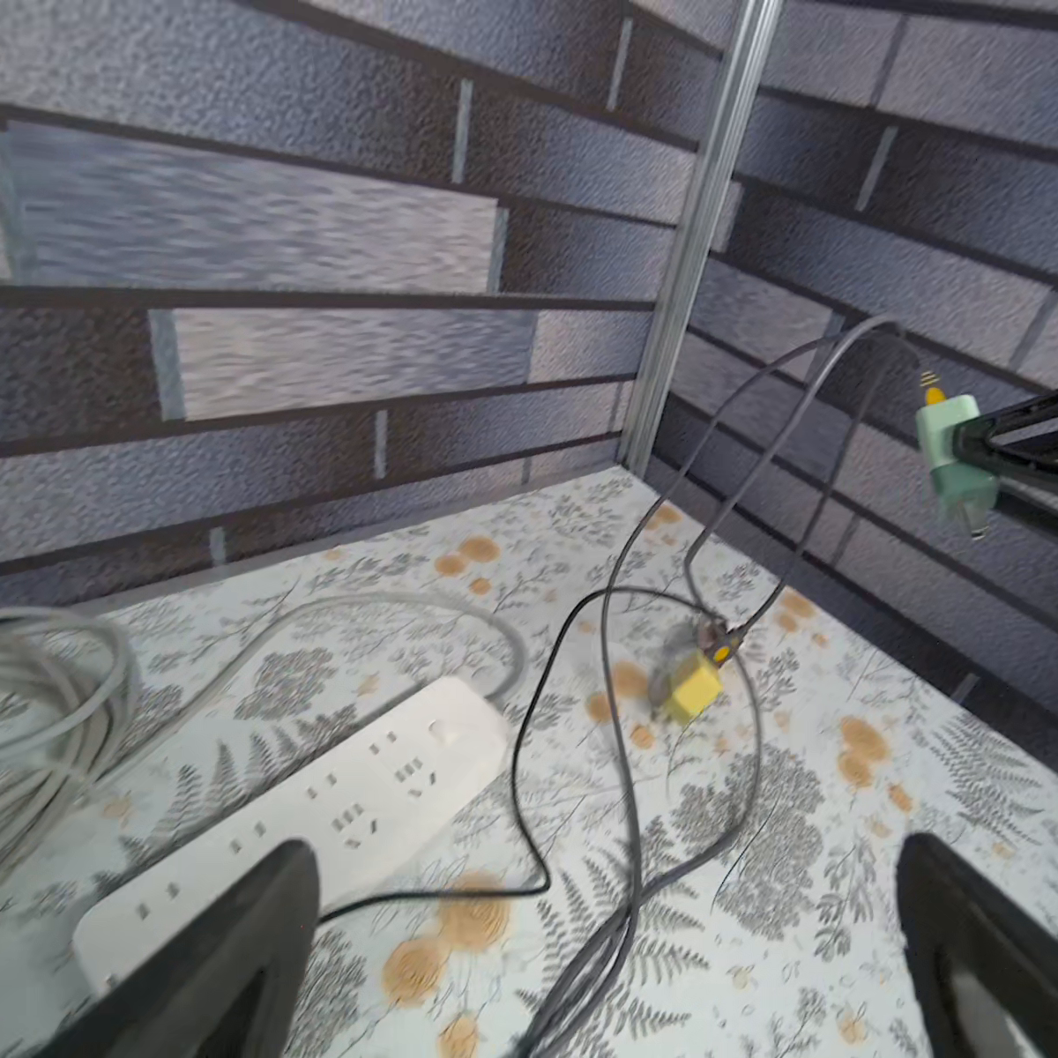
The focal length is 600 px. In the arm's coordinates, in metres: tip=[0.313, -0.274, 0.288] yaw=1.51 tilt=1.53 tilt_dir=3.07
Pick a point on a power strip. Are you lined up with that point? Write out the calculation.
Power strip: pixel (330, 815)
Where the gripper would land if it went straight down: below the picture
Error right in the picture ~ -0.103 m
Error up in the picture ~ 0.157 m
Picture right, in the arm's axes = (cos(yaw), sin(yaw)) = (cos(1.51), sin(1.51)) = (0.061, 0.998)
Picture up, in the arm's axes = (-sin(yaw), cos(yaw)) = (-0.998, 0.061)
Move = error right * picture right + error up * picture up = -0.103 * (0.061, 0.998) + 0.157 * (-0.998, 0.061) = (-0.163, -0.093) m
Goal = tip + move = (0.313, -0.274) + (-0.163, -0.093) = (0.150, -0.367) m
Length of the move = sqrt((-0.163)**2 + (-0.093)**2) = 0.188 m
Lined up (within 0.02 m)? 0.188 >= 0.02, so no
